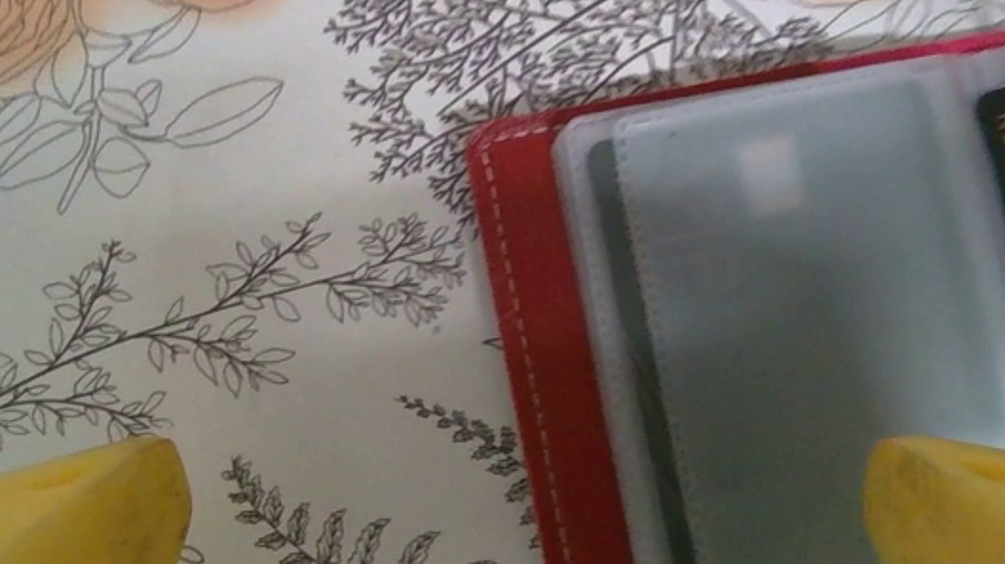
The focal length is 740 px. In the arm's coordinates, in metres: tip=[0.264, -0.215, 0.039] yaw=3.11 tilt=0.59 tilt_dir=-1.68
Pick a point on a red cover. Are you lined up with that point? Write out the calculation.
Red cover: at (542, 323)
Spot straight below the gripper: (544, 438)
Gap right in the picture: about -0.001 m
Gap up in the picture: about 0.017 m
Picture right, in the arm's axes = (cos(yaw), sin(yaw)) = (cos(3.11), sin(3.11)) = (-1.000, 0.032)
Picture up, in the arm's axes = (-sin(yaw), cos(yaw)) = (-0.032, -1.000)
Move = gap right * picture right + gap up * picture up = -0.001 * (-1.000, 0.032) + 0.017 * (-0.032, -1.000) = (0.000, -0.017) m
New position = tip + move = (0.264, -0.215) + (0.000, -0.017) = (0.264, -0.232) m
Distance to move = sqrt(0.000^2 + (-0.017)^2) = 0.017 m
Lined up (within 0.02 m)? 0.017 < 0.02, so yes
